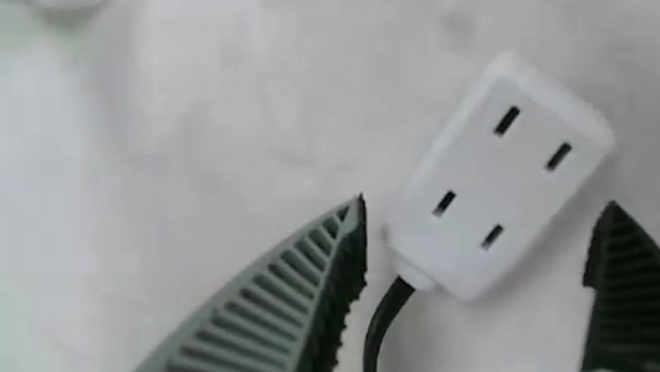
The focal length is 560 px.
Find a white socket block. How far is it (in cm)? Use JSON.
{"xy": [499, 178], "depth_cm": 13.3}
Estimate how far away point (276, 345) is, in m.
0.086
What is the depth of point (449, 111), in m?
0.136
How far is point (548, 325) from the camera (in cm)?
14.5
